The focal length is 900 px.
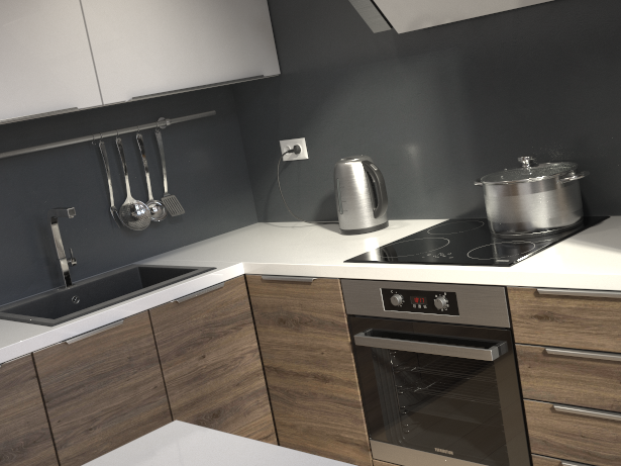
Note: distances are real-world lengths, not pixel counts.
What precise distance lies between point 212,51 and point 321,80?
43 centimetres

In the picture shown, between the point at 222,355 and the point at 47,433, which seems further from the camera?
the point at 222,355

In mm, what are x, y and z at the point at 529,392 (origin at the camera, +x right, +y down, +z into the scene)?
(570, 415, 2329)

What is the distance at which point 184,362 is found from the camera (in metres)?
2.88

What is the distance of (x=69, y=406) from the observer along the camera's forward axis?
260 cm

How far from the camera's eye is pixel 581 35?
8.62 ft

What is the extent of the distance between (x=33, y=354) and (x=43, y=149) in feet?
2.96

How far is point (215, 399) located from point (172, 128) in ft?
3.83

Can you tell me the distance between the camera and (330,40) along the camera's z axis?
3.33m

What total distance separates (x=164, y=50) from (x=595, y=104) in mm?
1481

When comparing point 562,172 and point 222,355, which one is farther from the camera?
point 222,355

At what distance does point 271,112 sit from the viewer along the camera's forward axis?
3655mm

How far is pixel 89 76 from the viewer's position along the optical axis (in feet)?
9.74

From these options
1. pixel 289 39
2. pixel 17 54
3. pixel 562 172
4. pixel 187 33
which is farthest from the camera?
pixel 289 39

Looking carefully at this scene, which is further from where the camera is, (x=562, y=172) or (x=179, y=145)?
(x=179, y=145)

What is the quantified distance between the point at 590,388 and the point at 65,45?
1.92 meters

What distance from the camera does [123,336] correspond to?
2729 mm

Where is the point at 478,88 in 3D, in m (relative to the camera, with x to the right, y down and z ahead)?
(0.55, -0.47, 2.92)

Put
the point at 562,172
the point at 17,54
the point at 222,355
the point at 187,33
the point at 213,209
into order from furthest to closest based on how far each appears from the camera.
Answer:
the point at 213,209
the point at 187,33
the point at 222,355
the point at 17,54
the point at 562,172

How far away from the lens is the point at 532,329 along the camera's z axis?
2.27 meters

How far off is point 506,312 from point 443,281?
0.66 feet

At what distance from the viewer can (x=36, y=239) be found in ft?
10.4

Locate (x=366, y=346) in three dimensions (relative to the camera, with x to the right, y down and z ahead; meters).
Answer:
(0.17, 0.34, 2.73)
